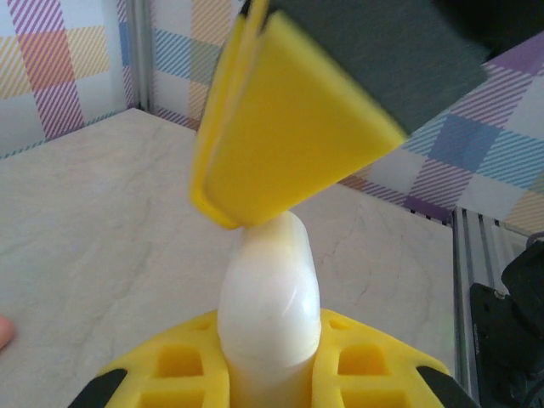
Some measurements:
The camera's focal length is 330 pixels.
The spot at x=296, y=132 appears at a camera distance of 0.061 m.
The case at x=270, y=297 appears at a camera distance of 0.062 m.
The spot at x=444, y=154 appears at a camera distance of 0.610 m.
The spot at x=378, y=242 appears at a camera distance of 0.521 m.
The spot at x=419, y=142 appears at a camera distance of 0.617 m.
